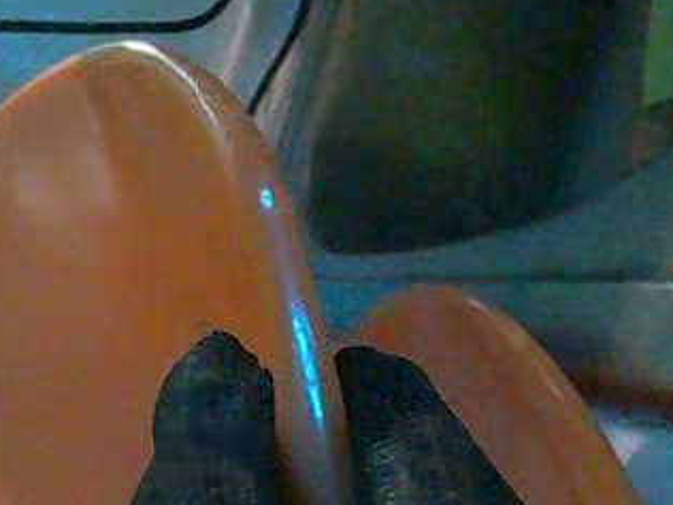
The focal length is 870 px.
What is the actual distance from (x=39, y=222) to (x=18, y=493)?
0.08 metres

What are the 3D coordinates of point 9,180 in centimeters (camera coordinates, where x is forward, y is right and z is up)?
(17.5, -6.9, 1.5)

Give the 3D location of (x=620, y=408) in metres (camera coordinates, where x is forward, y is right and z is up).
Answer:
(0.136, 0.043, -0.024)

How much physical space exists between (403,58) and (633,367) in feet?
1.16

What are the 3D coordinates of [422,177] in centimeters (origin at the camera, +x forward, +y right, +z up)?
(44.7, 4.2, 3.6)

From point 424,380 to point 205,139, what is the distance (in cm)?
4.2

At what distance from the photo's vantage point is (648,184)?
0.15 meters

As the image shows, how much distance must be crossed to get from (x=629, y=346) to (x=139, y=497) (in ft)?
0.31

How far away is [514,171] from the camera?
466 mm

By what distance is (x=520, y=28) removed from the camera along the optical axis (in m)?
0.48

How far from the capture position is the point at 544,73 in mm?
482

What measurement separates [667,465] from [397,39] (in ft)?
1.22

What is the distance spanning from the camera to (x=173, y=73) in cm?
11.4

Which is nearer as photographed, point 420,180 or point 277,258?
point 277,258

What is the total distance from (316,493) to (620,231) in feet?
0.33

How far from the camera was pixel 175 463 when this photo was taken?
2.73 inches

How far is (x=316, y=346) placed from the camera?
8.3 centimetres

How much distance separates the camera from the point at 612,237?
0.514 ft

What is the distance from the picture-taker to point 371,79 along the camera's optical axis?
0.46 m
